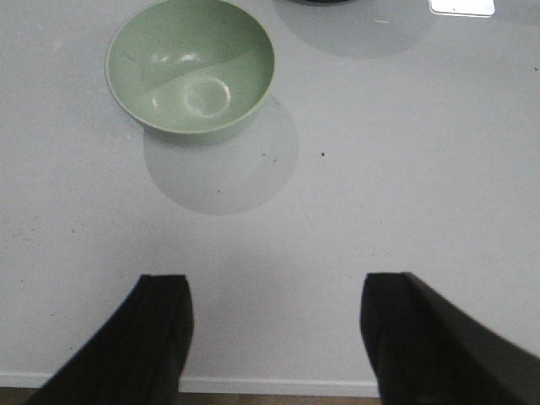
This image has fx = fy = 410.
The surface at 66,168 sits 356 millimeters from the camera.
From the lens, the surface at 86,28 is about 413 millimeters away.
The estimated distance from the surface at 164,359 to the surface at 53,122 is 348 millimeters.
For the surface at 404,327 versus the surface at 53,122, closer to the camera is the surface at 404,327.
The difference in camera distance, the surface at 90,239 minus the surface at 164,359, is 252 millimeters.
